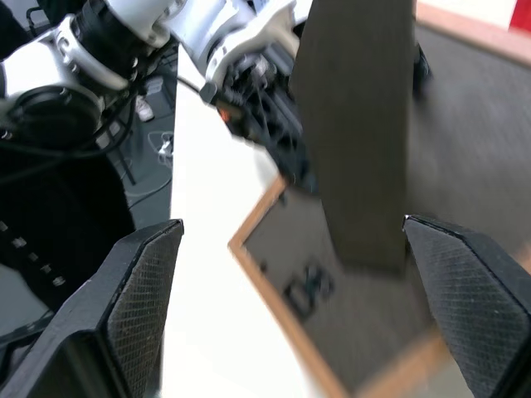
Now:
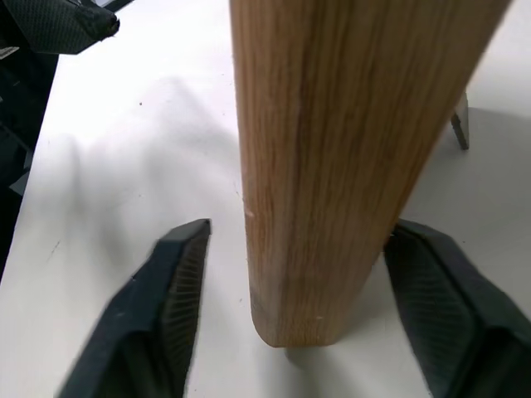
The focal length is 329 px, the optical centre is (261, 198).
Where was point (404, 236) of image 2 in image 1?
on the gripper
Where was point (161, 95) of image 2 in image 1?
hidden
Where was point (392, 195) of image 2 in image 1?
on the gripper
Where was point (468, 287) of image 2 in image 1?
on the gripper
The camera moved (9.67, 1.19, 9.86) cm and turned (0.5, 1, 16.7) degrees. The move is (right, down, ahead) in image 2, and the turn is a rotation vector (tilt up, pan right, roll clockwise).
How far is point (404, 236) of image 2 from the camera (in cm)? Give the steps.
In image 1: it moves with the camera, so can't triangulate
Depth by eye: about 7.9 cm
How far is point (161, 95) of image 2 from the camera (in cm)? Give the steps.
In image 1: hidden, so can't triangulate
Depth by eye: about 26.8 cm
